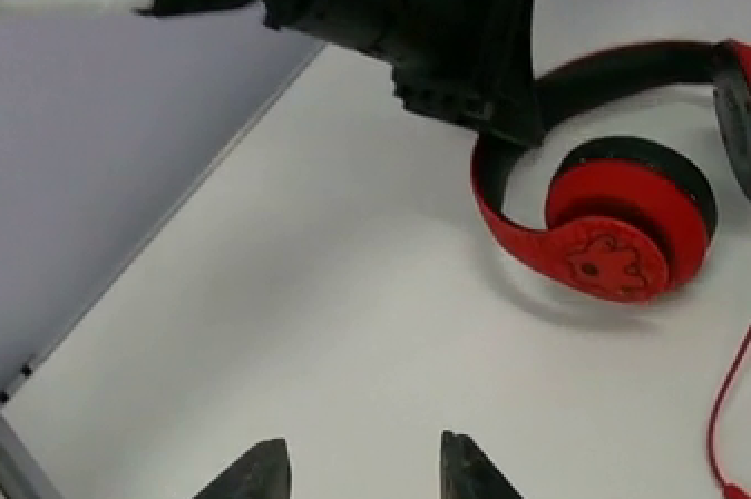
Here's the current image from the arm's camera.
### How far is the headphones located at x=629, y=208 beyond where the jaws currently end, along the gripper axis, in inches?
9.4 in

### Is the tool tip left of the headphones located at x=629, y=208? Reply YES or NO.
YES

